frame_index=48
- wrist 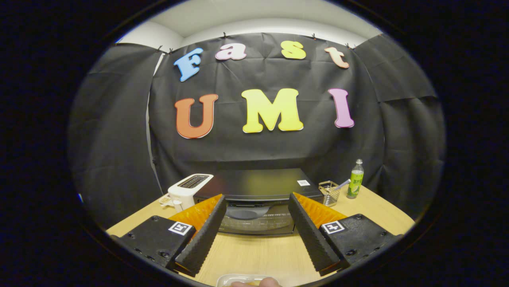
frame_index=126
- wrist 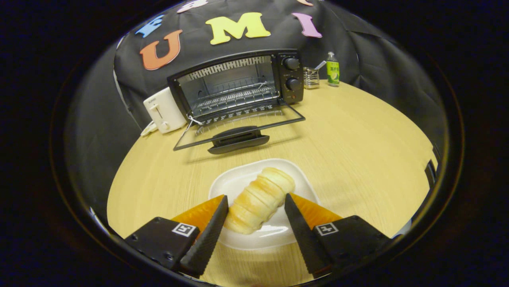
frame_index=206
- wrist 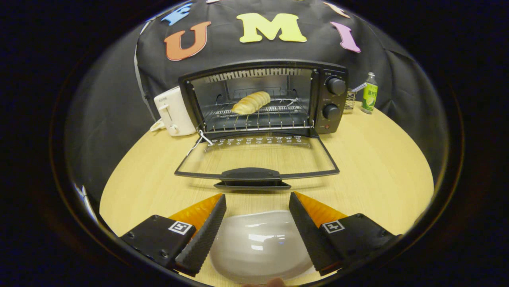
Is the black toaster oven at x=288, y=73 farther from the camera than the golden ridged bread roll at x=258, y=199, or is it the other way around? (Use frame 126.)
The black toaster oven
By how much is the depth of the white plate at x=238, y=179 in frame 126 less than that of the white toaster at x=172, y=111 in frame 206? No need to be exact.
86 millimetres
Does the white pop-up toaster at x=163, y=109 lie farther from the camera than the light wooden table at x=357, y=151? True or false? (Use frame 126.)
True
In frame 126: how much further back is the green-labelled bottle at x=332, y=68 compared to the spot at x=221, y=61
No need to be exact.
159 millimetres
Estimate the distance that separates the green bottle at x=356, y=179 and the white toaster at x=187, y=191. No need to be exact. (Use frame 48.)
628 millimetres
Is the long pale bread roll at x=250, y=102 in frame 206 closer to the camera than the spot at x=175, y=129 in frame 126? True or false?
True
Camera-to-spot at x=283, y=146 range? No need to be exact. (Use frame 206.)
258 millimetres
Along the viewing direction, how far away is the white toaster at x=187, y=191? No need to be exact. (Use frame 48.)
329 millimetres
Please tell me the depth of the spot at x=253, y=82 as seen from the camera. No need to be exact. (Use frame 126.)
450 millimetres
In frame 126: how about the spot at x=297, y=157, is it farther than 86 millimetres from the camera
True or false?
True
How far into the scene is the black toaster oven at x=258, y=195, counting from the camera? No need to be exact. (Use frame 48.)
281 millimetres
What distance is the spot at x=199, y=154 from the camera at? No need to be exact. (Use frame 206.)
260 millimetres
